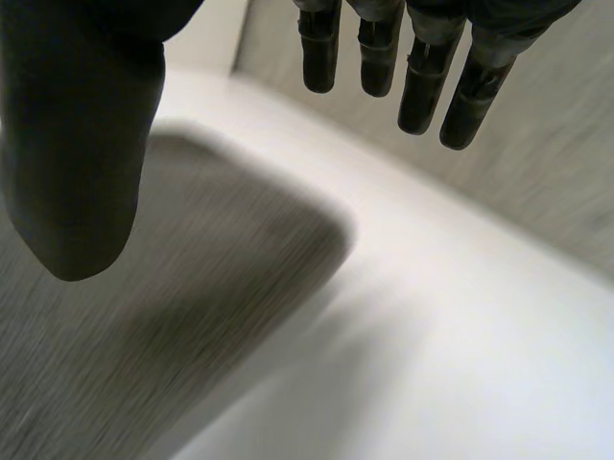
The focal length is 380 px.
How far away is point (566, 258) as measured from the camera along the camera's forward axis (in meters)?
0.55

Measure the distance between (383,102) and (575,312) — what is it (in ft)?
1.48

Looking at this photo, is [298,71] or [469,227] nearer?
[469,227]

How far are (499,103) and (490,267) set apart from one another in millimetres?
285

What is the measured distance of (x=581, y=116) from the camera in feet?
1.68

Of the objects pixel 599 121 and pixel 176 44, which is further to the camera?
pixel 176 44

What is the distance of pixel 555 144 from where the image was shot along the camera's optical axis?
1.764ft

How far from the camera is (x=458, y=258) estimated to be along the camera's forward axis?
0.42 m

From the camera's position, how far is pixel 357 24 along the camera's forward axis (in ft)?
2.26

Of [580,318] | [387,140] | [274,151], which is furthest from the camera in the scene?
[387,140]

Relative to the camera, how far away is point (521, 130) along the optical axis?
56.1 centimetres

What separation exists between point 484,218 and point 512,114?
6.37 inches

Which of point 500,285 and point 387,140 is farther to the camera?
point 387,140

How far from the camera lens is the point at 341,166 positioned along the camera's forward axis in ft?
1.81

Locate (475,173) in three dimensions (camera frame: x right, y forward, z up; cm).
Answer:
(27.9, 61.2, 8.6)

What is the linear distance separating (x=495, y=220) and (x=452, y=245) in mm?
193

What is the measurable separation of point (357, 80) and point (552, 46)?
1.015 feet

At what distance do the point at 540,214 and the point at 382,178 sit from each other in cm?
24.5

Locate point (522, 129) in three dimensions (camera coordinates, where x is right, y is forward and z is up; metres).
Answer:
(0.326, 0.559, 0.145)

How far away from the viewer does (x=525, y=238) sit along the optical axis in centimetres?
56.7

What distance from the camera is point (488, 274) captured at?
0.42 m

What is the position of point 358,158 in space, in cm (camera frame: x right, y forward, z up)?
(8.8, 61.2, 11.0)

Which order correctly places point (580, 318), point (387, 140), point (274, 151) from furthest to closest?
point (387, 140) → point (274, 151) → point (580, 318)
